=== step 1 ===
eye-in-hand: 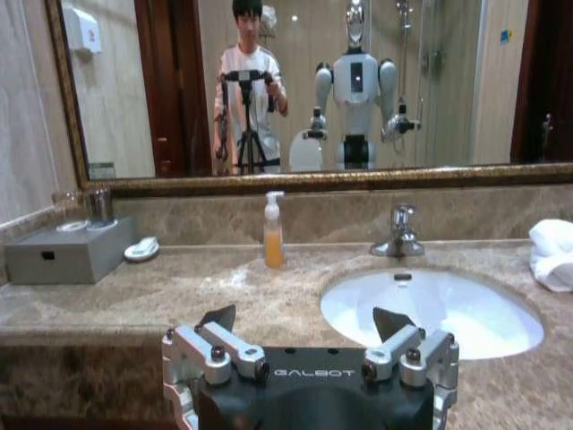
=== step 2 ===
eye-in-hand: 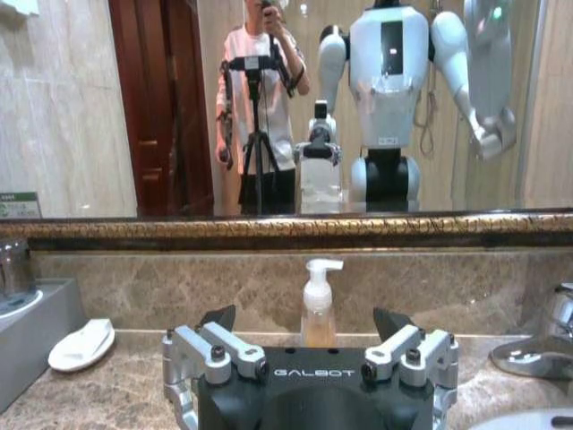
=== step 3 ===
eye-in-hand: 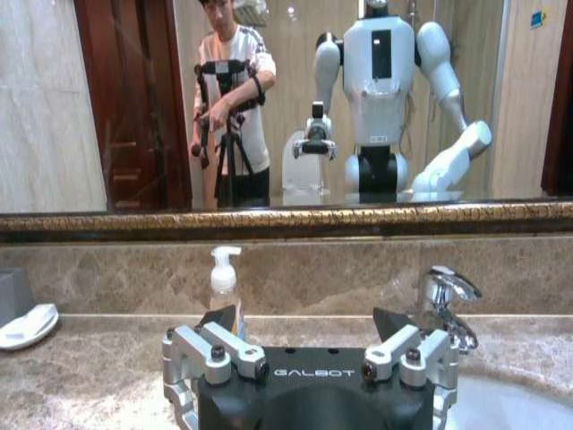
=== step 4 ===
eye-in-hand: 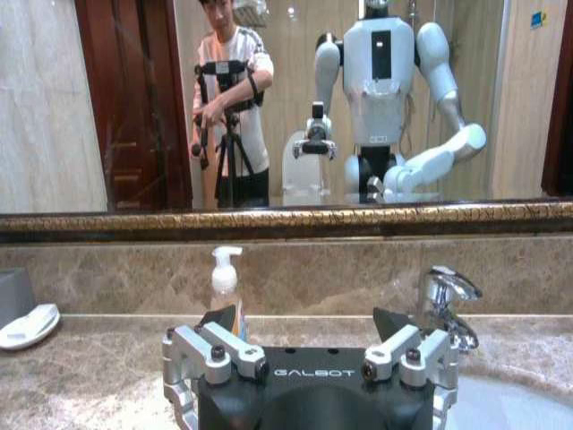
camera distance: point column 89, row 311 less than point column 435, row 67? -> yep
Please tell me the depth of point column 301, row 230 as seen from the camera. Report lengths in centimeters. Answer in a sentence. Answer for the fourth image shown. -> I'd say 54 centimeters.
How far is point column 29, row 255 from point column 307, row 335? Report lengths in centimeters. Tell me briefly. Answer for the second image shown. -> Close to 53 centimeters.
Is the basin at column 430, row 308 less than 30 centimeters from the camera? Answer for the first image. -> nope
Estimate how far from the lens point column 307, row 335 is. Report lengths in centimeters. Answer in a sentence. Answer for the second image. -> It's 36 centimeters away.
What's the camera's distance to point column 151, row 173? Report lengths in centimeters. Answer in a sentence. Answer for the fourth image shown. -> It's about 200 centimeters away.
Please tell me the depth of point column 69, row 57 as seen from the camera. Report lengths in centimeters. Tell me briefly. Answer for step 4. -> Maybe 109 centimeters.
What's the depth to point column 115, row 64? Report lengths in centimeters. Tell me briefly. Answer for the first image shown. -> Around 129 centimeters.
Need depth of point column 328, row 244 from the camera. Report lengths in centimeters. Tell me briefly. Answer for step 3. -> 58 centimeters, roughly.
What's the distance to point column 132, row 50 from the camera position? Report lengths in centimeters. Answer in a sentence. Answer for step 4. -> It's roughly 183 centimeters from the lens.
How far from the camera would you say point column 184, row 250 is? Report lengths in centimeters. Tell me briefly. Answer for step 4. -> Roughly 58 centimeters.
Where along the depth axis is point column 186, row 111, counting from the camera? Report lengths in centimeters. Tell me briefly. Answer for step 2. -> Close to 186 centimeters.
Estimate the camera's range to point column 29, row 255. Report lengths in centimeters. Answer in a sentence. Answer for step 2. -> The depth is 54 centimeters.
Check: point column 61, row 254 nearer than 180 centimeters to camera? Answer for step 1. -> yep
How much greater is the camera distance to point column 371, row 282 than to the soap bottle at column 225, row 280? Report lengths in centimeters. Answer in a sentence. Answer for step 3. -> Depth difference is 10 centimeters.
